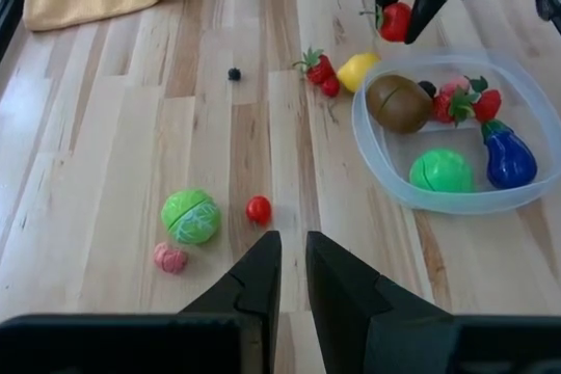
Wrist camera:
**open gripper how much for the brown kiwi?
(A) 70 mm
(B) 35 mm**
A

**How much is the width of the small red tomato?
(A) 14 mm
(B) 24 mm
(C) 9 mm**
B

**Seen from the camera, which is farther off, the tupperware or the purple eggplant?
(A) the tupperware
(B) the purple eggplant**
A

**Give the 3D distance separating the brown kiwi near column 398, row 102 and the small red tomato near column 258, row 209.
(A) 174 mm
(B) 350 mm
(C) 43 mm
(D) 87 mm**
A

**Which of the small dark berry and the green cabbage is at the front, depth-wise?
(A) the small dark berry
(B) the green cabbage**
B

